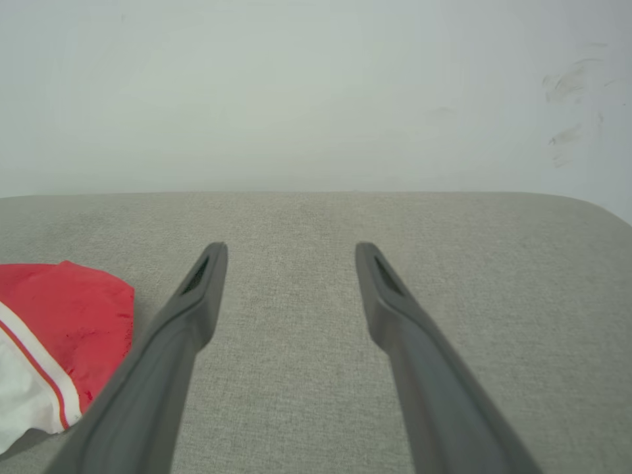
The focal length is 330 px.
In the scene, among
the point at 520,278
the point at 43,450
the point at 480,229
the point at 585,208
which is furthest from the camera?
the point at 585,208

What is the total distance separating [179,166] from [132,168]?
0.112 m

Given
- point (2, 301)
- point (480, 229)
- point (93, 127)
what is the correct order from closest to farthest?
point (2, 301) → point (480, 229) → point (93, 127)

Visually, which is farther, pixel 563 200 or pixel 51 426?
pixel 563 200

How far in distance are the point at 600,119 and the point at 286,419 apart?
67.9 cm

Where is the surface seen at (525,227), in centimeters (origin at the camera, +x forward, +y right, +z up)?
(38.6, 24.0, 1.1)

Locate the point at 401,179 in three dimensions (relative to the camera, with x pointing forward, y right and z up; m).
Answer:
(0.643, 0.166, 0.113)

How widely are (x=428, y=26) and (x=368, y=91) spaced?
0.408 ft

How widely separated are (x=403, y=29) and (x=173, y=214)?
0.446 metres

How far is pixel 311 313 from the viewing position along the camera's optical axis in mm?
275

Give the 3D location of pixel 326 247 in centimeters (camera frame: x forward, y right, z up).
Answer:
(34.9, 1.1, -1.1)

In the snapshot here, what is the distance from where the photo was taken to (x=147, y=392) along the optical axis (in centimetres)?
6.0

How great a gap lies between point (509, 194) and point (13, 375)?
57.8 cm

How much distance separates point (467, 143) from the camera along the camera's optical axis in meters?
0.594

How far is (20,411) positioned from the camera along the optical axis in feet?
0.640

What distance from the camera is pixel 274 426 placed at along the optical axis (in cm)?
20.6

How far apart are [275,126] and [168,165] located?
252mm

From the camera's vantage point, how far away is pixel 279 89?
0.559 meters

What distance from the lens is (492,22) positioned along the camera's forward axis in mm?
489

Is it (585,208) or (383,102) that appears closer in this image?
(585,208)

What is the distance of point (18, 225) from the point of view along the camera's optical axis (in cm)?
41.8

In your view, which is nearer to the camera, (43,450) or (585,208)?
(43,450)

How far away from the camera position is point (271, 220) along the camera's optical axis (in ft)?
1.313
